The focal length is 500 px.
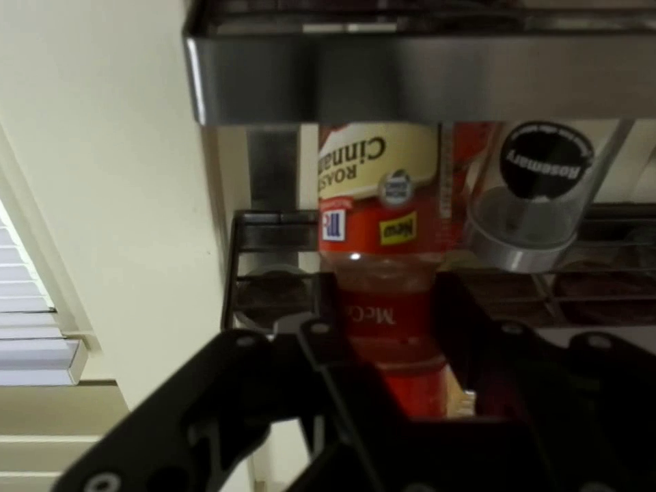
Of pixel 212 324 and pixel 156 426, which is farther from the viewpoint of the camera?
pixel 212 324

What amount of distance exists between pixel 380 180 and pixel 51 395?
573mm

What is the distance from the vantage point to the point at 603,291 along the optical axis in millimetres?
252

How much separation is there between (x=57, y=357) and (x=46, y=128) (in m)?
0.38

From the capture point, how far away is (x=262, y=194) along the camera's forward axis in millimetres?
271

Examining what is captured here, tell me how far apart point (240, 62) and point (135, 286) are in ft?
0.62

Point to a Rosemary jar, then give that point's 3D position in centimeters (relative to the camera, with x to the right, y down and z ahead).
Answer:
[534,184], at (7.3, -2.2, 18.5)

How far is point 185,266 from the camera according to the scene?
273 mm

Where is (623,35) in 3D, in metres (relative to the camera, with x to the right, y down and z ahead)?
(0.076, -0.054, 0.136)

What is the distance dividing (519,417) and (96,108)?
19.2cm

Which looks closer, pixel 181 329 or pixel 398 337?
pixel 398 337

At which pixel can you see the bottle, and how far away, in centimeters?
(379, 184), 15.2 centimeters

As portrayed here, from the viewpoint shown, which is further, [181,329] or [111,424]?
[111,424]

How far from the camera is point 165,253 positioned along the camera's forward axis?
26.5 centimetres

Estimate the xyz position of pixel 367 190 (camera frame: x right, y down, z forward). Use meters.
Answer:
(0.012, -0.017, 0.153)

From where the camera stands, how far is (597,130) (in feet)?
0.57

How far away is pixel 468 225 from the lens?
0.712 feet

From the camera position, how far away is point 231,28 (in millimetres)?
131

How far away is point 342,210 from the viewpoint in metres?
0.16
